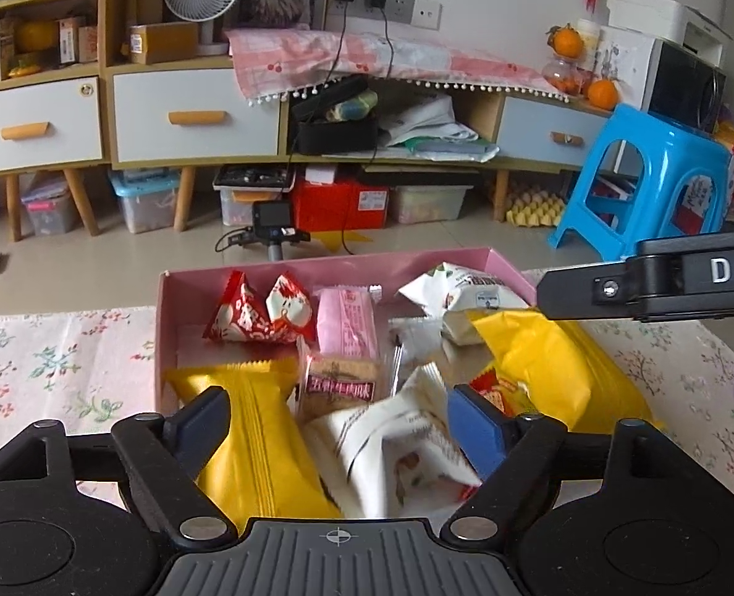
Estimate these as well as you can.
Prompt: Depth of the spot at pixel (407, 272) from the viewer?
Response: I'd say 34.7 cm.

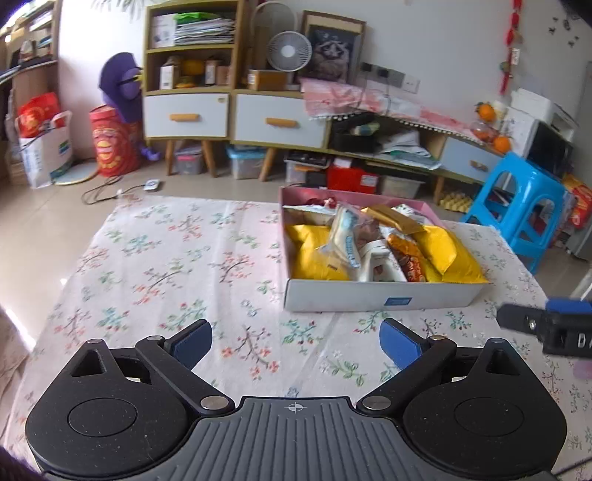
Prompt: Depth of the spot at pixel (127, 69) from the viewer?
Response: I'd say 83.4 cm.

